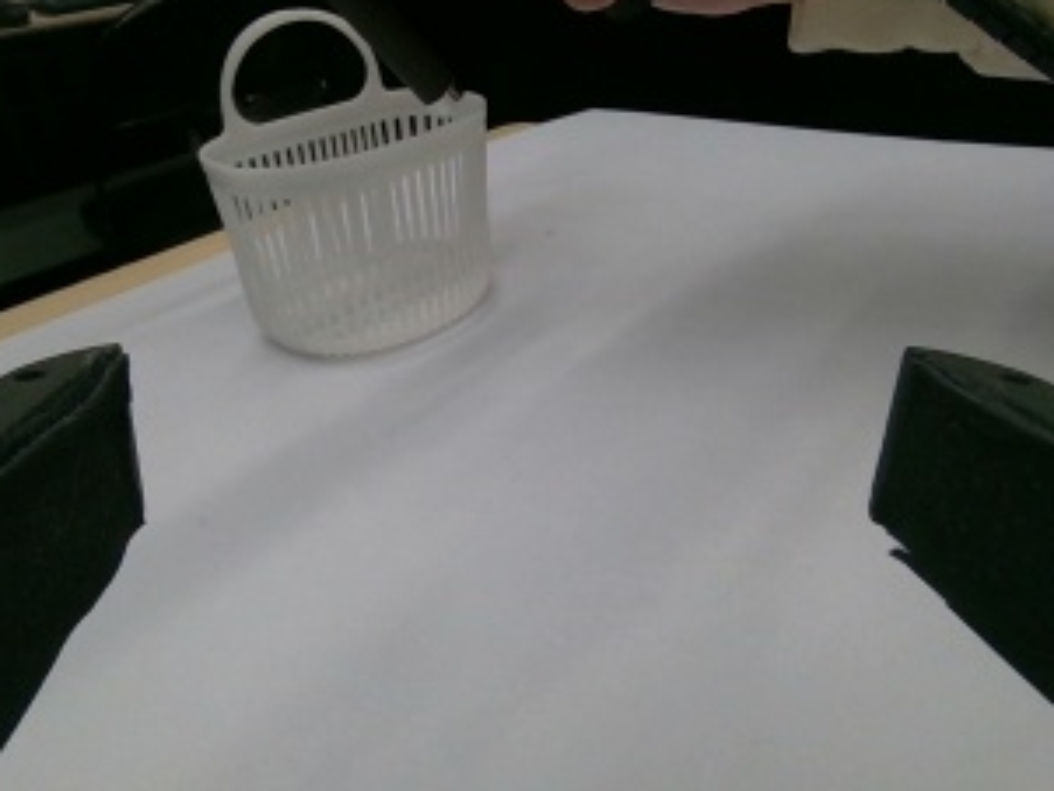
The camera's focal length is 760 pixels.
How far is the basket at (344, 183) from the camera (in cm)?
33.7
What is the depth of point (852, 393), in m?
0.298
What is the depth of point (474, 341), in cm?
36.4
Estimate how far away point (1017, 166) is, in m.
0.500
